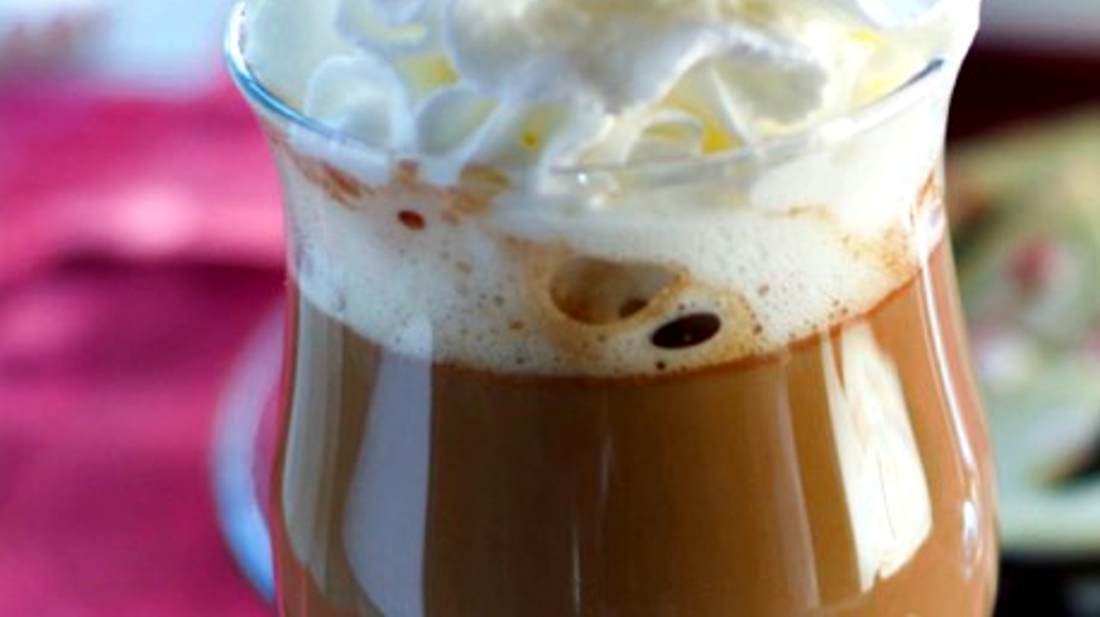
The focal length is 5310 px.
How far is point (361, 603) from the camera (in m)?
0.569
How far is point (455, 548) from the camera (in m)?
0.559
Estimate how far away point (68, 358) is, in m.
0.815
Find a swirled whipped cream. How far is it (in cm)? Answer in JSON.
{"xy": [606, 32], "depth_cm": 53.7}
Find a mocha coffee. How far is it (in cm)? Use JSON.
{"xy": [635, 570], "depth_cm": 55.6}
